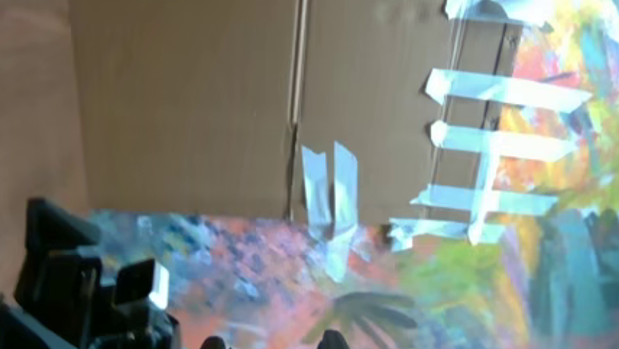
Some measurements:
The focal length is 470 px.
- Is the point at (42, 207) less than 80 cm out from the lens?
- yes
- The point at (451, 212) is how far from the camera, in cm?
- approx. 110.5 cm
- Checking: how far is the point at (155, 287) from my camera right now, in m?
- approx. 0.390 m
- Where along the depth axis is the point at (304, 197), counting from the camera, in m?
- approx. 1.050 m
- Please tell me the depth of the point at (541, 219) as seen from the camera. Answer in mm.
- approx. 1140 mm
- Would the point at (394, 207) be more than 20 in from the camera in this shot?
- yes
